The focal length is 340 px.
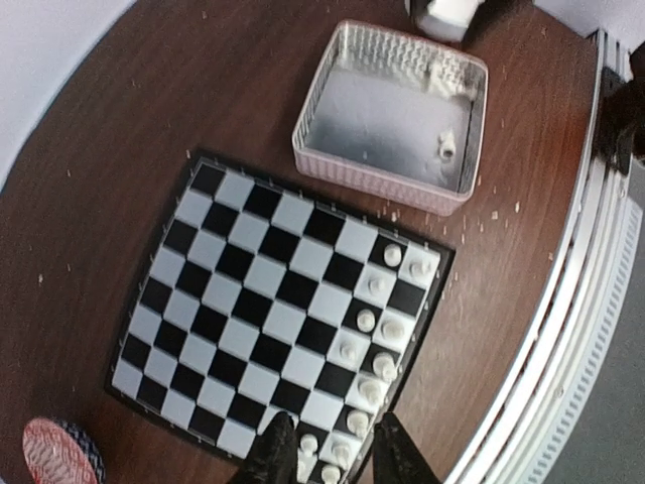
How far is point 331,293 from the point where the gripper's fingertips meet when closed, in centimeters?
21.2

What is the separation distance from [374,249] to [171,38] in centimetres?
39.0

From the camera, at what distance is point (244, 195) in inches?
12.49

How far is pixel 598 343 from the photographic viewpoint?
0.311 m

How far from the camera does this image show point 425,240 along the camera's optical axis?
314 mm

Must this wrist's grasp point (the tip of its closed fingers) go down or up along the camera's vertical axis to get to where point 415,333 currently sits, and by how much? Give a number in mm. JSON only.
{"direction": "down", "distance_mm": 22}

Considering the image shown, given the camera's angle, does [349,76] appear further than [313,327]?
Yes

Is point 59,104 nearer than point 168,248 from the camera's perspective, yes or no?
No

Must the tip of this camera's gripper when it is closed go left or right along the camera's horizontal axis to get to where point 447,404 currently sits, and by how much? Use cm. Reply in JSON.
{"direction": "right", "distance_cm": 11.6}

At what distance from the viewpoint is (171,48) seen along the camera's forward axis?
0.363 meters

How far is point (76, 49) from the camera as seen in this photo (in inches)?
14.17

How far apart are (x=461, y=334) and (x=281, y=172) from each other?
0.800 feet

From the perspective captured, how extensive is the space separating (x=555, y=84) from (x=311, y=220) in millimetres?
394

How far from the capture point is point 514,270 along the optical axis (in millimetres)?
326

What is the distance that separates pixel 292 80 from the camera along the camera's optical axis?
354mm

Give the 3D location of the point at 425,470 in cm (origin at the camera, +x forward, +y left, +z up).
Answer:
(6.2, -2.0, -4.7)

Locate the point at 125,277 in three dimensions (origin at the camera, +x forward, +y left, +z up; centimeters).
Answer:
(32.0, 22.2, -2.8)

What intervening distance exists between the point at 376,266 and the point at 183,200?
0.200 m

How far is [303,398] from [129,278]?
0.220 metres

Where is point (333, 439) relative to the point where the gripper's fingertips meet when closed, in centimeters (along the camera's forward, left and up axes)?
(19.2, 0.0, -12.1)

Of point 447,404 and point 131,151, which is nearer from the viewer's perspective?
point 447,404

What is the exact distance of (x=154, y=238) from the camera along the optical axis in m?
0.310

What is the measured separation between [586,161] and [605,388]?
0.951ft

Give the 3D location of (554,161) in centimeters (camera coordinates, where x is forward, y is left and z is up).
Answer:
(34.7, -27.4, 11.1)

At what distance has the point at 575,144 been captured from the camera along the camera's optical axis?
35.2cm
